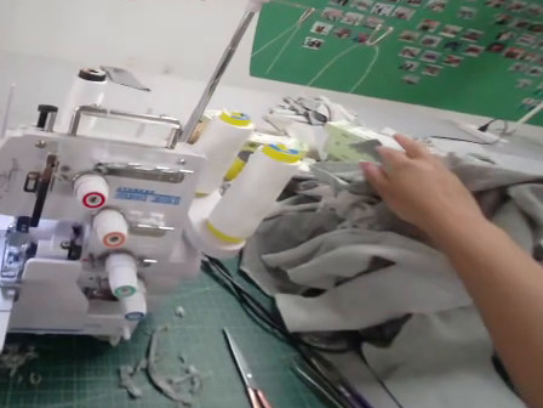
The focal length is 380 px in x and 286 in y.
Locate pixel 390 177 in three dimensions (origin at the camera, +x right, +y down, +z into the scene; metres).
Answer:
(0.119, -0.044, 0.482)

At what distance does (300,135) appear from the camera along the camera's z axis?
99.7cm

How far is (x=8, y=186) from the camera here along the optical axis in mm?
225

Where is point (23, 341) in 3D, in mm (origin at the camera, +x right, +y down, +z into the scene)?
(-214, 165, 334)

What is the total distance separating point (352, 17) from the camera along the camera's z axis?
3.45 meters

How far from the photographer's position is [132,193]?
27.4 cm

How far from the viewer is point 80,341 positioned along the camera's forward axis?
36.6 cm

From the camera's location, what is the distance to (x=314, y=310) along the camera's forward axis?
1.632ft

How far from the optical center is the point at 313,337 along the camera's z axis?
0.50m

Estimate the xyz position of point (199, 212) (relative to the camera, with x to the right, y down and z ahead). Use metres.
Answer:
(-0.063, 0.012, 0.358)

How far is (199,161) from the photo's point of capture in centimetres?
28.3

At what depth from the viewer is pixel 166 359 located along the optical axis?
0.39 meters
